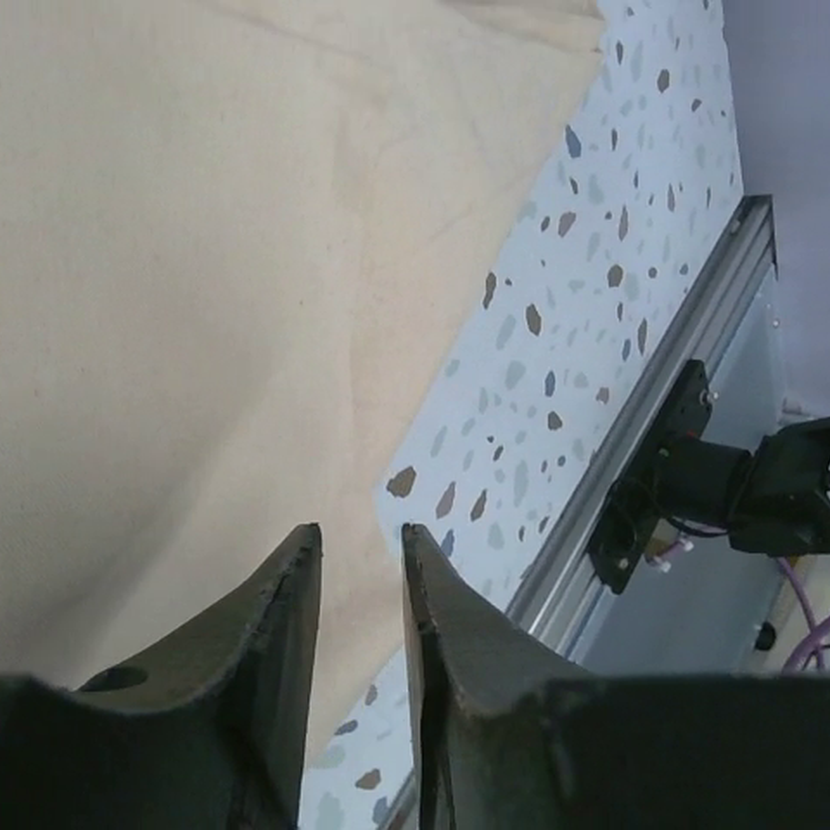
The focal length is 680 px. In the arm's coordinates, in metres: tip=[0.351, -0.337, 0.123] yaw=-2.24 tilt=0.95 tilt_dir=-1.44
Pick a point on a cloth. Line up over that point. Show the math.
Cloth: pixel (168, 249)
Spot straight below the gripper: (222, 475)
Gap right in the picture ≈ -0.012 m
Gap up in the picture ≈ 0.061 m
Picture right, in the arm's axes = (cos(yaw), sin(yaw)) = (cos(-2.24), sin(-2.24)) = (-0.620, -0.784)
Picture up, in the arm's axes = (-sin(yaw), cos(yaw)) = (0.784, -0.620)
Move = gap right * picture right + gap up * picture up = -0.012 * (-0.620, -0.784) + 0.061 * (0.784, -0.620) = (0.055, -0.028) m
Target = tip + move = (0.351, -0.337) + (0.055, -0.028) = (0.406, -0.365) m
Distance to move = sqrt(0.055^2 + (-0.028)^2) = 0.062 m
Already lined up (within 0.02 m)? 0.062 >= 0.02, so no
